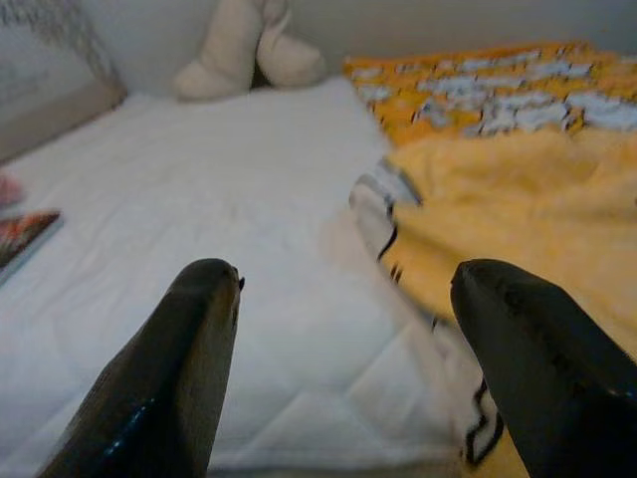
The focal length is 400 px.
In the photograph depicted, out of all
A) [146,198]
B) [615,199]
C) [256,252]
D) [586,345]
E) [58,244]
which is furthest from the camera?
[146,198]

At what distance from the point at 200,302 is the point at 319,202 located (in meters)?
0.477

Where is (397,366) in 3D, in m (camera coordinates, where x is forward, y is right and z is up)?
(0.335, 0.065, -0.108)

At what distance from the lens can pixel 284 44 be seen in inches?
45.80

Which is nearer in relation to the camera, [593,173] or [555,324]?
[555,324]

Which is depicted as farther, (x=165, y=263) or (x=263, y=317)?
(x=165, y=263)

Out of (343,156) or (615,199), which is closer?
(615,199)

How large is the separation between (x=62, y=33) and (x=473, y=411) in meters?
1.352

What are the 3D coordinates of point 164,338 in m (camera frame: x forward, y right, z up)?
(0.066, -0.025, -0.016)

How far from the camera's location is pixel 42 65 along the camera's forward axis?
3.288ft

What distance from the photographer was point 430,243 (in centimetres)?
35.5

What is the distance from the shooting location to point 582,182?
0.400 meters

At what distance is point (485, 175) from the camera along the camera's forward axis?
423 mm

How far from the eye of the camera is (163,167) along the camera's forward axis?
2.412 ft

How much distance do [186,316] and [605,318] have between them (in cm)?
32.4

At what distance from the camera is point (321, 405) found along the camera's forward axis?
1.073ft

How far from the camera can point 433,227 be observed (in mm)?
365

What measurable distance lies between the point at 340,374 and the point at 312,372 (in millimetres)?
24

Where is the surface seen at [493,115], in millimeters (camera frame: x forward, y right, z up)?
(737, 318, 221)

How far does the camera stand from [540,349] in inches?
2.67

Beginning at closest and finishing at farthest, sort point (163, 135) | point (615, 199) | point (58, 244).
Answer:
point (615, 199)
point (58, 244)
point (163, 135)

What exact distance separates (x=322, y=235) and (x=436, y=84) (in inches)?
27.61

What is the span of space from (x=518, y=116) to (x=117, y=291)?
2.295 feet
